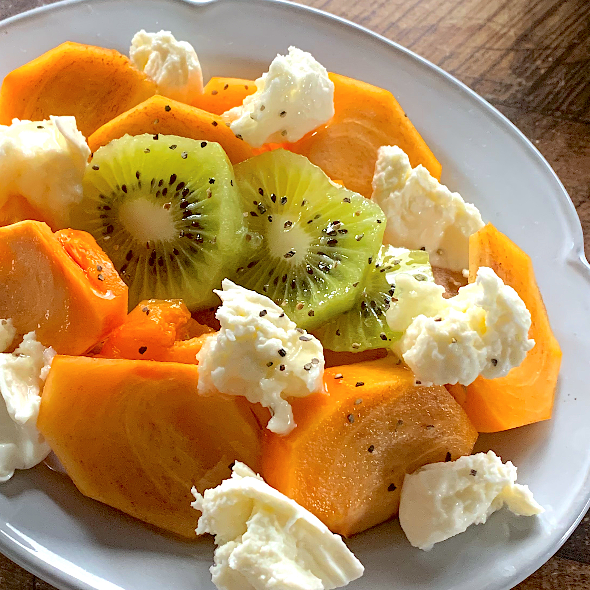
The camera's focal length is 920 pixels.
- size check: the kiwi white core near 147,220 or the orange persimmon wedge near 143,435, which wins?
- the orange persimmon wedge
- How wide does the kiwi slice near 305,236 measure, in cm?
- 4 cm
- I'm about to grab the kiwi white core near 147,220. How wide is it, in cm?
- 1 cm
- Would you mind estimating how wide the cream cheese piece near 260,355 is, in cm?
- 3 cm
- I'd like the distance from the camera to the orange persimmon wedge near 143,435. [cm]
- 23 cm
